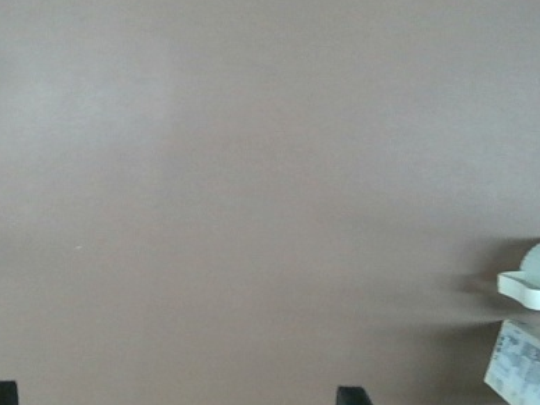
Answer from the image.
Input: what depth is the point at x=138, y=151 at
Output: 21.5 inches
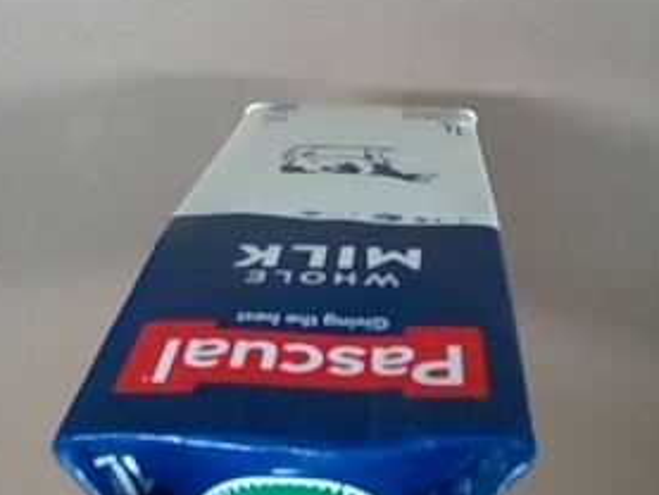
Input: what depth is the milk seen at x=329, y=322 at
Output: 6.1 inches
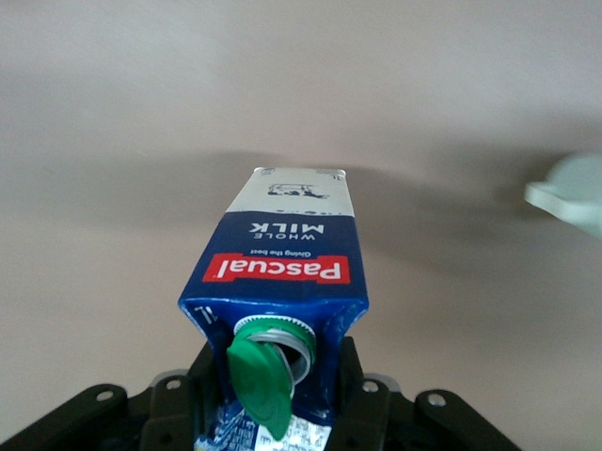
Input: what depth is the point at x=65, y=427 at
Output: 3.6 inches
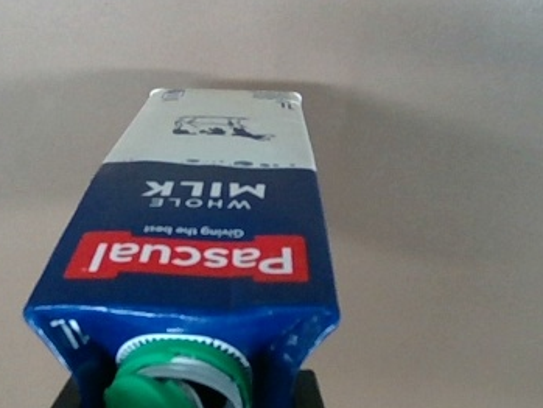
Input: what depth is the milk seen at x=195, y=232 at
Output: 6.0 inches
